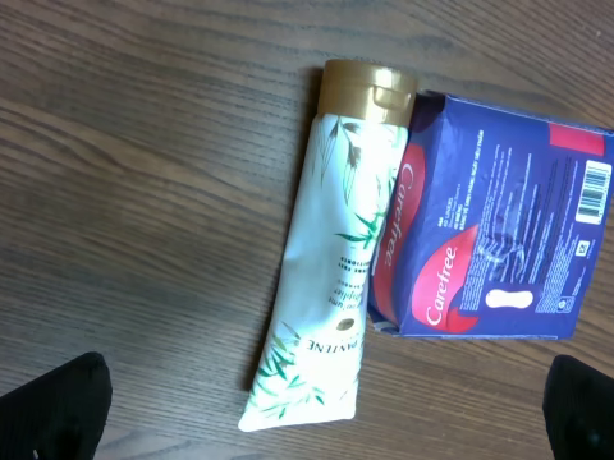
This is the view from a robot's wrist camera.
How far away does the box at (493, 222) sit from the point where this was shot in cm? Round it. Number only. 20
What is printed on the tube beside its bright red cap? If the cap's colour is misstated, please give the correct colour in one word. Gold
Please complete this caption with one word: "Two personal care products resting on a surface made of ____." Wood
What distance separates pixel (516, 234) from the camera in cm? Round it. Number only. 21
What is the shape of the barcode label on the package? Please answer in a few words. Rectangular
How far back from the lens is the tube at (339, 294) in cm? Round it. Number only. 21
